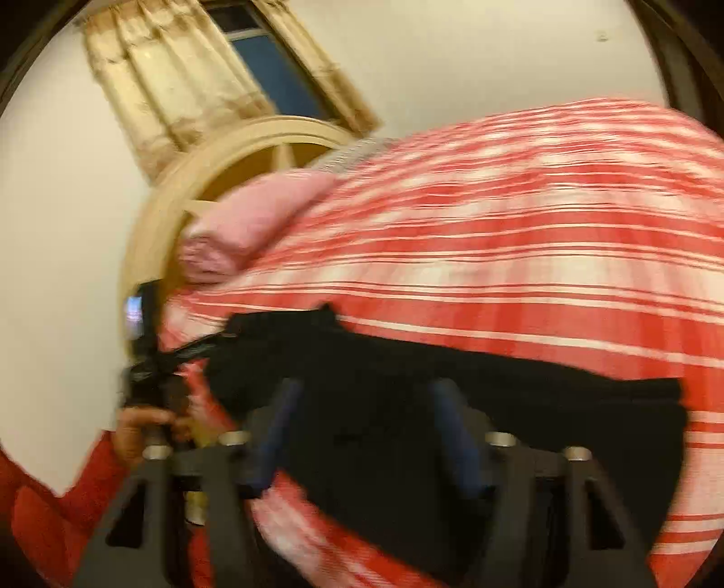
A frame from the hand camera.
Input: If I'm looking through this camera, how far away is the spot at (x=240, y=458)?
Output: about 68 mm
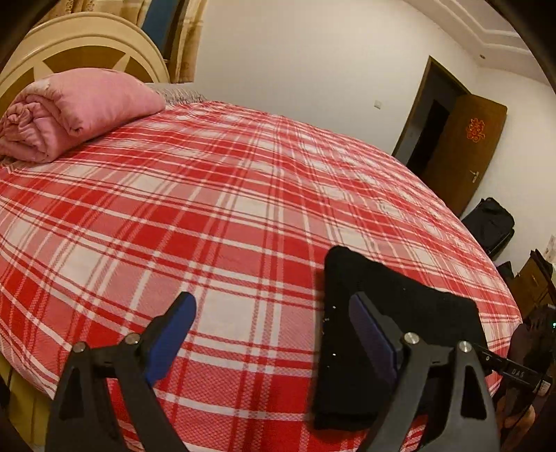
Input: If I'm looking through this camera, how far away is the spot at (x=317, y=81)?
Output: about 1691 mm
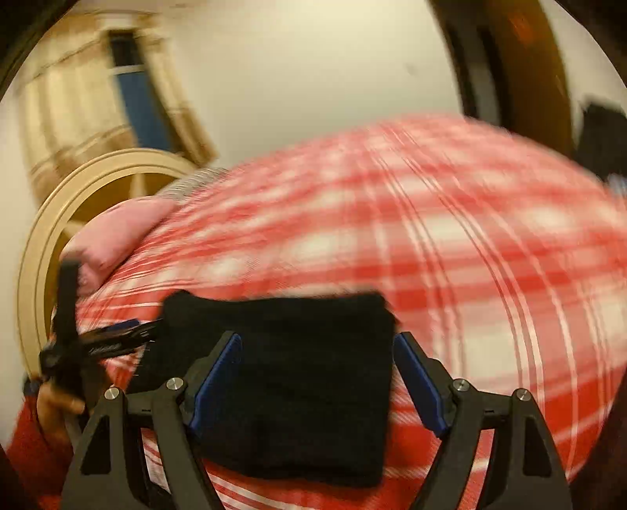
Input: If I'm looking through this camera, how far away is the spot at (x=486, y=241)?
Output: about 224 mm
